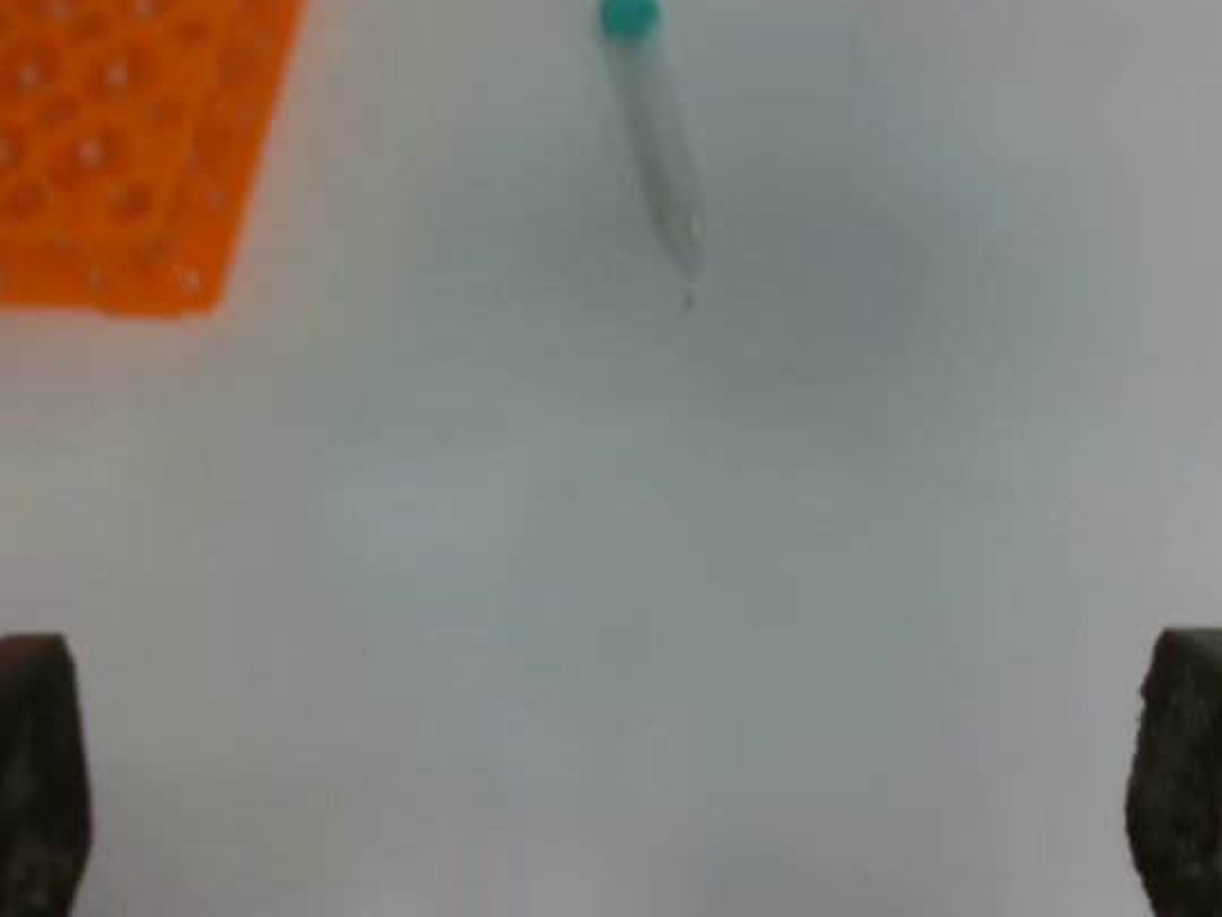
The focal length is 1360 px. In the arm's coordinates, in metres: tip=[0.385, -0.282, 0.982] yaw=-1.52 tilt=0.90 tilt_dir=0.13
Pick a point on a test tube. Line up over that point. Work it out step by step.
Test tube: pixel (652, 139)
Spot straight below the gripper: below the image
Offset right in the image ~ 0.005 m
Offset up in the image ~ 0.275 m
Image right, in the arm's axes = (cos(yaw), sin(yaw)) = (cos(-1.52), sin(-1.52)) = (0.051, -0.999)
Image up, in the arm's axes = (-sin(yaw), cos(yaw)) = (0.999, 0.051)
Move = offset right * image right + offset up * image up = 0.005 * (0.051, -0.999) + 0.275 * (0.999, 0.051) = (0.275, 0.009) m
Target = tip + move = (0.385, -0.282) + (0.275, 0.009) = (0.660, -0.273) m
Distance to move = sqrt(0.275**2 + 0.009**2) = 0.275 m
Lined up already (within 0.02 m)? 0.275 >= 0.02, so no
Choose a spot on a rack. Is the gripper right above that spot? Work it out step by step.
Rack: pixel (44, 127)
Spot straight below the gripper: below the image
Offset right in the image ~ -0.192 m
Offset up in the image ~ 0.260 m
Image right, in the arm's axes = (cos(yaw), sin(yaw)) = (cos(-1.52), sin(-1.52)) = (0.051, -0.999)
Image up, in the arm's axes = (-sin(yaw), cos(yaw)) = (0.999, 0.051)
Move = offset right * image right + offset up * image up = -0.192 * (0.051, -0.999) + 0.260 * (0.999, 0.051) = (0.250, 0.205) m
Target = tip + move = (0.385, -0.282) + (0.250, 0.205) = (0.635, -0.077) m
Distance to move = sqrt(0.250**2 + 0.205**2) = 0.323 m
Lined up (within 0.02 m)? 0.323 >= 0.02, so no
